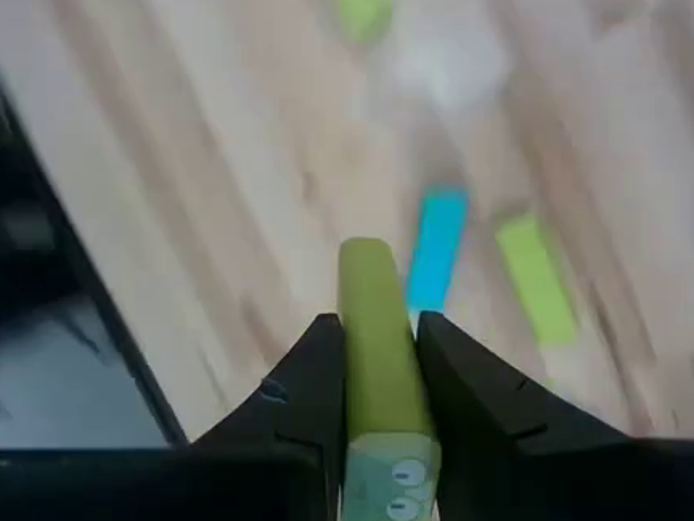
**For a 2 in opening, is the yellow-green block seen at column 530, row 264 narrow enough?**
Yes.

**Give an estimate of the overall length of the yellow-green block seen at column 530, row 264. Answer in inches.**
3.0 in.

